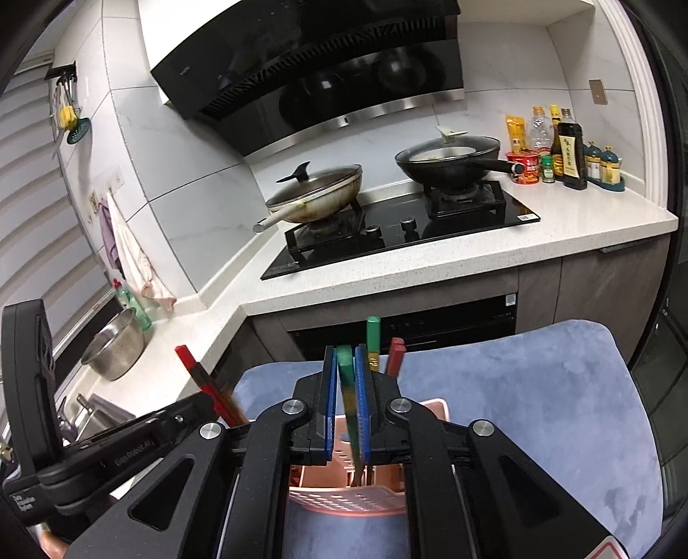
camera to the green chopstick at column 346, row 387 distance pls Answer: 11.4 cm
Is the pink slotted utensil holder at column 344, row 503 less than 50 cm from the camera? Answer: Yep
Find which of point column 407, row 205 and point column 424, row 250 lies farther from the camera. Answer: Point column 407, row 205
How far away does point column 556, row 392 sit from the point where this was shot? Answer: 25.1 cm
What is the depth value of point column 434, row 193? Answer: 75.1 cm
